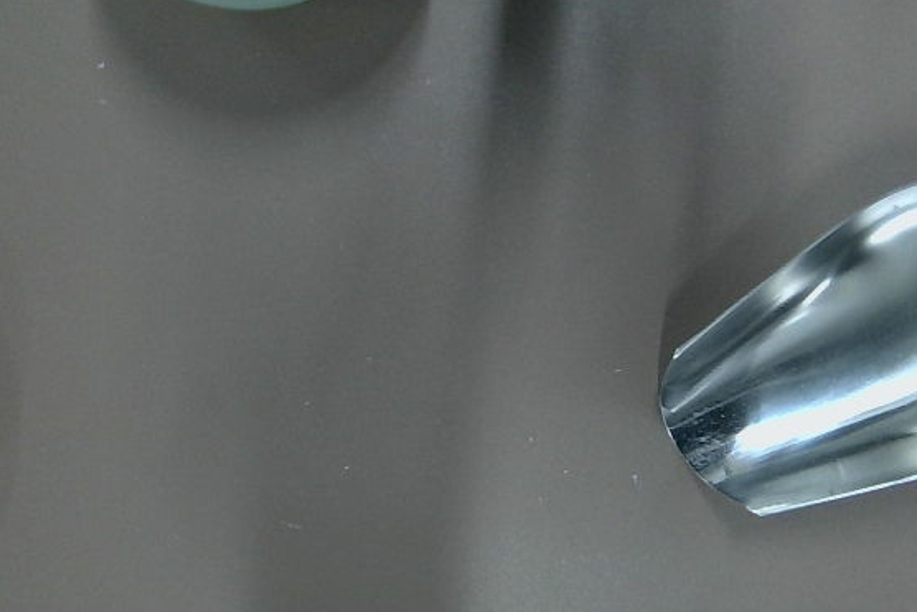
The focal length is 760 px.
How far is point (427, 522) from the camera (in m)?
0.306
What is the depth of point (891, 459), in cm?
28.3
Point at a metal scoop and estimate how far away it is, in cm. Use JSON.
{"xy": [856, 375], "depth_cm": 27.8}
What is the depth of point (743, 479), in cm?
29.2
